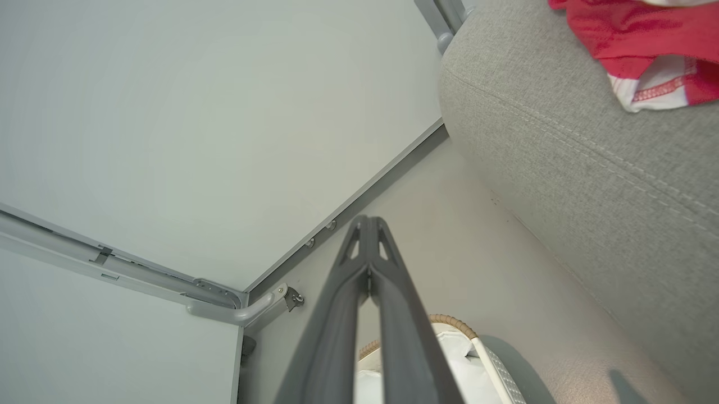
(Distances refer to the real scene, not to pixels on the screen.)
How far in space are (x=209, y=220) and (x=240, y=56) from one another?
16.16 inches

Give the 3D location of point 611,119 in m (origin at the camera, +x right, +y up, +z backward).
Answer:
(0.150, 0.049, -0.159)

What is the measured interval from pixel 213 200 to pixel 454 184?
57.8 centimetres

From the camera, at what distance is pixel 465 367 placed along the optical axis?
324mm

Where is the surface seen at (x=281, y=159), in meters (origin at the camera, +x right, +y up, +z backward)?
(-0.182, 0.097, -0.647)

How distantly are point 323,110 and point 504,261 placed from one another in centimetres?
46.2

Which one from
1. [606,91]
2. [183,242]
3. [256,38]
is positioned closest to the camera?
[606,91]

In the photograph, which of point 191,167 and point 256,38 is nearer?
point 256,38

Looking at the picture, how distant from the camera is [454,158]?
2.185 ft

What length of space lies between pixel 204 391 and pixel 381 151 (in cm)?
70.2

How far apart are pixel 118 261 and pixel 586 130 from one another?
0.947 m

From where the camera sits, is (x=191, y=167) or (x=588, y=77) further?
(x=191, y=167)

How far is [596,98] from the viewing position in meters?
0.168

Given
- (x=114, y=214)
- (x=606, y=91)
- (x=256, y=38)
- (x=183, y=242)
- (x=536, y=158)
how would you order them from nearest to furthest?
(x=606, y=91) → (x=536, y=158) → (x=256, y=38) → (x=114, y=214) → (x=183, y=242)

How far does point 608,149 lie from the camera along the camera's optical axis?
16.0cm

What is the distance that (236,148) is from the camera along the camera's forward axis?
0.606 meters

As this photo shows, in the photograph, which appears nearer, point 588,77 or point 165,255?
point 588,77

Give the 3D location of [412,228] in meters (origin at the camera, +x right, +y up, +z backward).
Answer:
(0.126, -0.065, -0.645)

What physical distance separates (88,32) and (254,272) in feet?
2.195

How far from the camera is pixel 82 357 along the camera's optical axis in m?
0.498

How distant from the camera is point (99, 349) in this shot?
52.4cm

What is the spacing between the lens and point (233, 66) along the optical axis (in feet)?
1.672

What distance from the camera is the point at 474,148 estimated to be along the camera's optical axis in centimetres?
30.9
